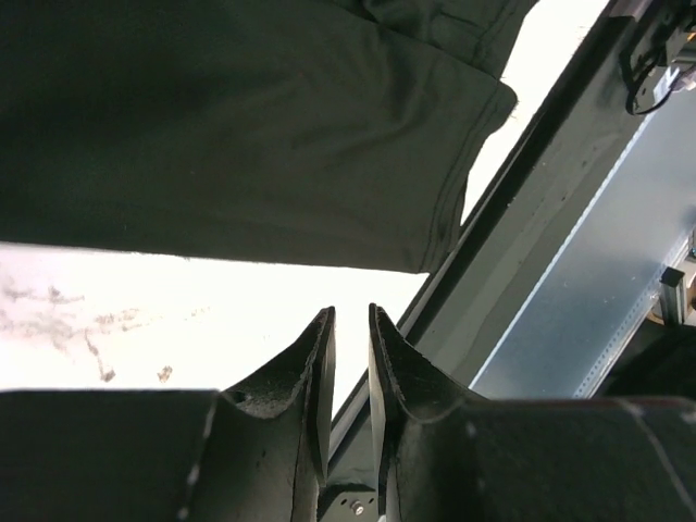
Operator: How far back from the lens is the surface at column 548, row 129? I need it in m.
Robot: 0.323 metres, roughly.
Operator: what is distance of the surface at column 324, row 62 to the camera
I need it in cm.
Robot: Around 18.2 centimetres.
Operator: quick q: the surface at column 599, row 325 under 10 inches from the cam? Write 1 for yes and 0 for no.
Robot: 0
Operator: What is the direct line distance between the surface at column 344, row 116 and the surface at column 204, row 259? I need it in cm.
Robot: Roughly 9.2 centimetres.
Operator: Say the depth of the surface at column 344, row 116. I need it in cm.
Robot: It's 20.1 centimetres away.
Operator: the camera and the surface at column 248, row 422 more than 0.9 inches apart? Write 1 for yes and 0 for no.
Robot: 1
